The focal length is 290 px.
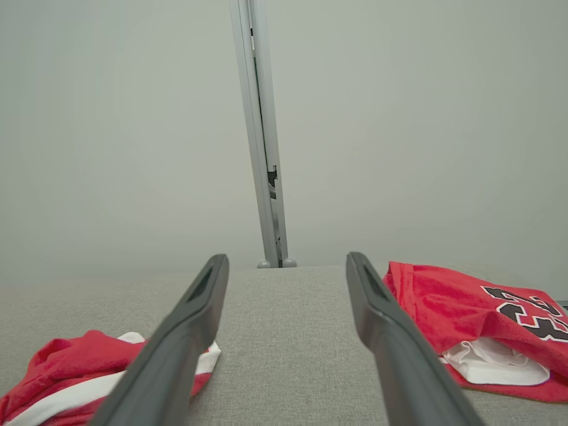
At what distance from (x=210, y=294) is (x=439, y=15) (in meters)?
0.763

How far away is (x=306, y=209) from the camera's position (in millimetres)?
773

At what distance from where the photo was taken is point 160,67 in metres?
0.681

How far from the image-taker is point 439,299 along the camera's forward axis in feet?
1.053

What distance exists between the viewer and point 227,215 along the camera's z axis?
780 millimetres

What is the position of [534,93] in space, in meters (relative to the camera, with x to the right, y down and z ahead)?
(0.546, -0.262, 0.638)

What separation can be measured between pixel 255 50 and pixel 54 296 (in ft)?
2.061

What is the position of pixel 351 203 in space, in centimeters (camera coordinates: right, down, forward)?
(17.2, -2.3, 75.6)

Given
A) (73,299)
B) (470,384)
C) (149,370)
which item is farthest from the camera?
(73,299)

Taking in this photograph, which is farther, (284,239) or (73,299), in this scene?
(284,239)

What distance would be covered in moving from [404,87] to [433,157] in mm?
173

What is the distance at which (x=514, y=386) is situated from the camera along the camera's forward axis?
0.778 ft

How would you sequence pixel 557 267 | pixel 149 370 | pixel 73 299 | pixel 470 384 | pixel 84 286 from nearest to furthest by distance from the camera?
pixel 149 370 → pixel 470 384 → pixel 73 299 → pixel 84 286 → pixel 557 267

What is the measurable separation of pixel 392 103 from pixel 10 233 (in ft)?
3.626

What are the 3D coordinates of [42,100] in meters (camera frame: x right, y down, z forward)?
(-0.588, -0.274, 0.716)

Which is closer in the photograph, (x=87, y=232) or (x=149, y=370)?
(x=149, y=370)

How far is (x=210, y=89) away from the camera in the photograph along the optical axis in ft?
2.257

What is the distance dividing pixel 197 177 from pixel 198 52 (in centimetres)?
27.8

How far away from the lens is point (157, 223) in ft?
2.619

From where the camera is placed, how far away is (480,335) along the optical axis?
0.882 ft

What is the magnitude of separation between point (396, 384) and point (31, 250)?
1.112 m

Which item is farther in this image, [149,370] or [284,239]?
[284,239]

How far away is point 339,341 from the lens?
312 millimetres
